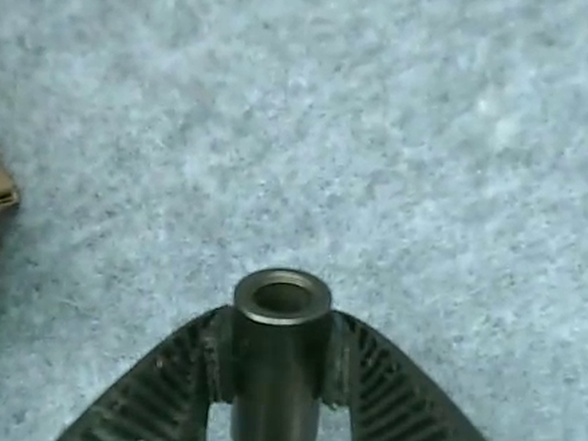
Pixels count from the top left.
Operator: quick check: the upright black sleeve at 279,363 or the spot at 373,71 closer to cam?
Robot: The upright black sleeve at 279,363
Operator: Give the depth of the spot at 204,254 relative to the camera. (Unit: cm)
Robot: About 15.1 cm
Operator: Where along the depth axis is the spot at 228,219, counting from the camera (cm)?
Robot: About 14.8 cm
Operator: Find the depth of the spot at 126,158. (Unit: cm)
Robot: About 15.0 cm
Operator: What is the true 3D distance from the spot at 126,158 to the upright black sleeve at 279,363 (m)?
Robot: About 0.069 m
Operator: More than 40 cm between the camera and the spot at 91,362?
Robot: No
